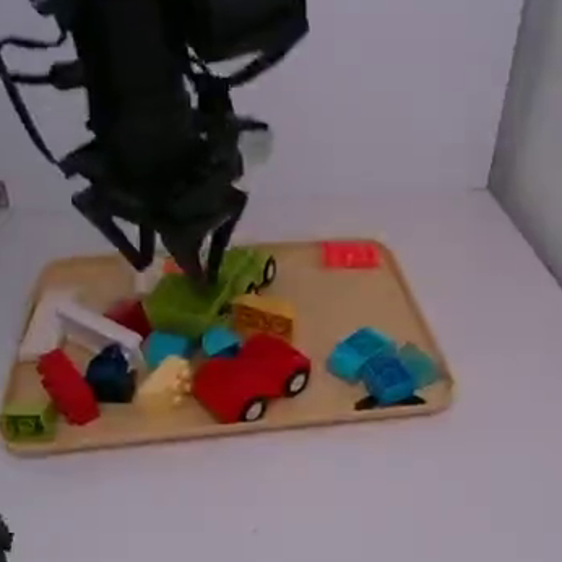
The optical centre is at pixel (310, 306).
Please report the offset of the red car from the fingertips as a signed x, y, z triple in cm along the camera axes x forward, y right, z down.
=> 42.0, -6.2, 3.0
